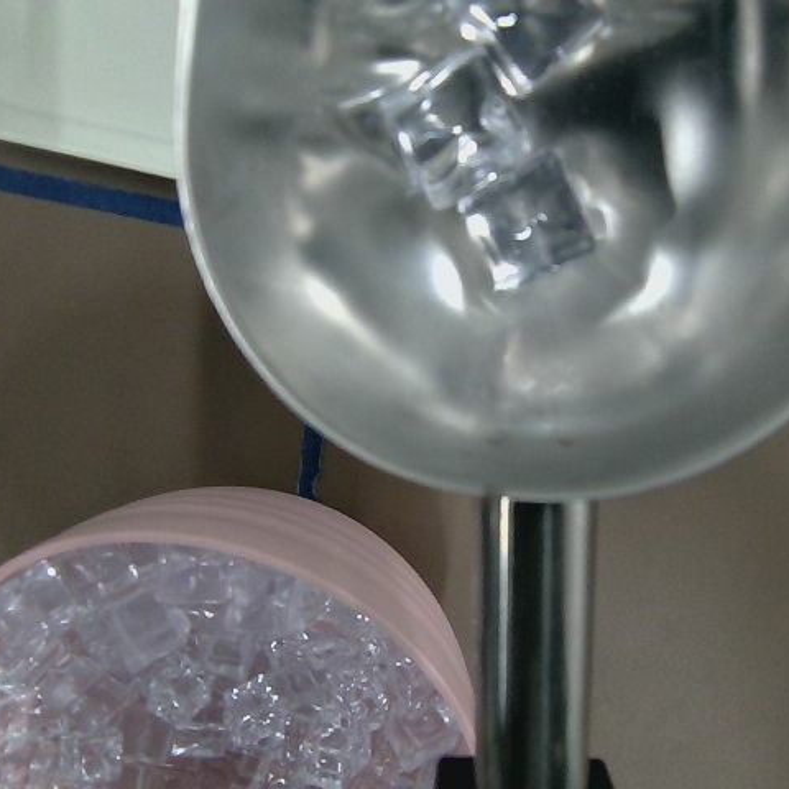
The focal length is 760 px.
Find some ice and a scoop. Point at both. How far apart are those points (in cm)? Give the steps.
Ice: at (457, 132), depth ≈ 13.3 cm
Scoop: at (512, 336), depth ≈ 13.7 cm
Difference across the image ≈ 3.7 cm
Depth difference = 13.7 − 13.3 = 0.4 cm
Total distance = √(difference across the image² + depth difference²) = √(3.7² + 0.4²) = 3.7 cm
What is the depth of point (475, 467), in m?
0.120
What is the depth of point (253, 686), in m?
0.296
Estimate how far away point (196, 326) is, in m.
0.303
